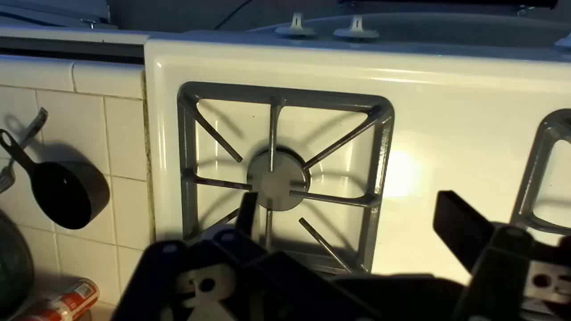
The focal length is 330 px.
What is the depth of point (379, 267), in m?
0.43
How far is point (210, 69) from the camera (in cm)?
39.7
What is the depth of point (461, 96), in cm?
34.5
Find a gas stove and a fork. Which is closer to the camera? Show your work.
Gas stove: pixel (348, 127), depth: about 38.9 cm
Fork: pixel (6, 174), depth: about 51.0 cm
Depths: 38.9 < 51.0
Closer: gas stove
